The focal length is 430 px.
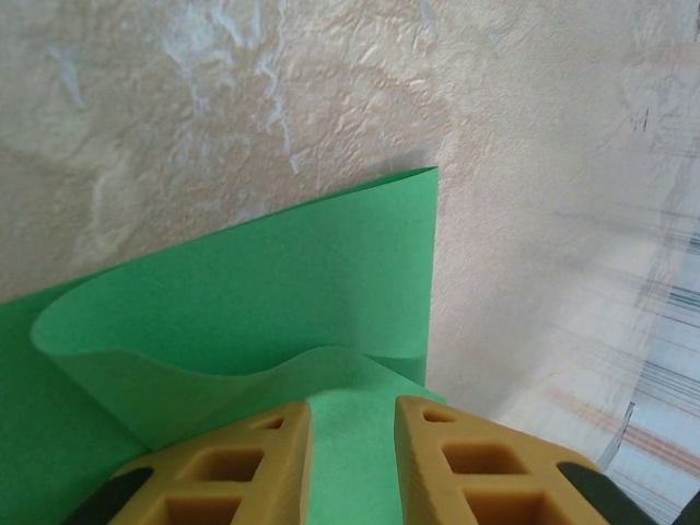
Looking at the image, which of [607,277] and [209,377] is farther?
[607,277]

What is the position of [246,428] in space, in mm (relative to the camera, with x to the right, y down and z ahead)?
(-18, 30, 76)

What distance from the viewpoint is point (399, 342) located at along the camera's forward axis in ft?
0.355

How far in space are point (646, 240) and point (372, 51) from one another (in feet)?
1.063

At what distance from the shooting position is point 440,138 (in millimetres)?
98

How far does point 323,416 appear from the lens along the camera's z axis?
9.6 cm

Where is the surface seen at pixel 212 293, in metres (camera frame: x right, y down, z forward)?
(-0.021, 0.005, 0.067)

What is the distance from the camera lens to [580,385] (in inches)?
11.92

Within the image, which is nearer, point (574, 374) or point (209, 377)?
point (209, 377)

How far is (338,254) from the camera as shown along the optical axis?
0.083 meters

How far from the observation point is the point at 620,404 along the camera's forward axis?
511mm

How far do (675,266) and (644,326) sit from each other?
86mm

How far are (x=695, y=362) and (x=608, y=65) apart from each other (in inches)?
22.75

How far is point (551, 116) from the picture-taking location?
136 millimetres

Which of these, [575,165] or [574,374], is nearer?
[575,165]

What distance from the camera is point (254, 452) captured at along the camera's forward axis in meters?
0.071

